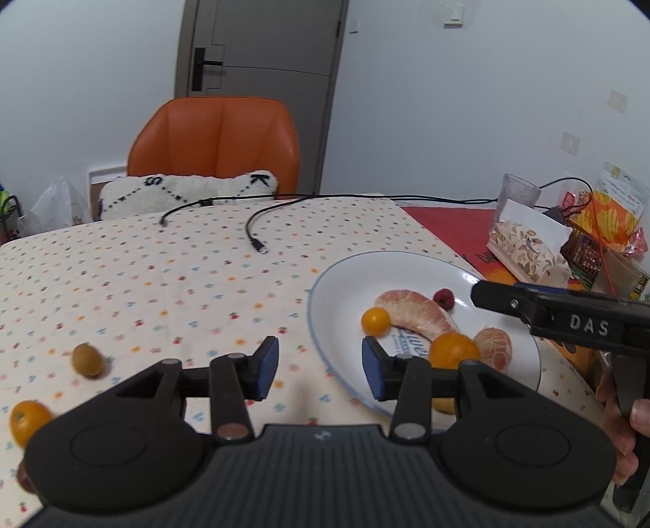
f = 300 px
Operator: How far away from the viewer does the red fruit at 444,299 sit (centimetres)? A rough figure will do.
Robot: 28cm
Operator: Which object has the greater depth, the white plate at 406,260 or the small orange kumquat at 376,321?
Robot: the white plate
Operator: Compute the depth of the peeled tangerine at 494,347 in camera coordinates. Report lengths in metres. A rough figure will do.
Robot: 0.22m
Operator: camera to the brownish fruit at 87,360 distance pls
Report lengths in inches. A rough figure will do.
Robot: 7in
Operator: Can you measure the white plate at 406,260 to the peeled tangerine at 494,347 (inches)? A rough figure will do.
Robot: 5in
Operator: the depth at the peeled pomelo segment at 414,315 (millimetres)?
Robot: 261mm
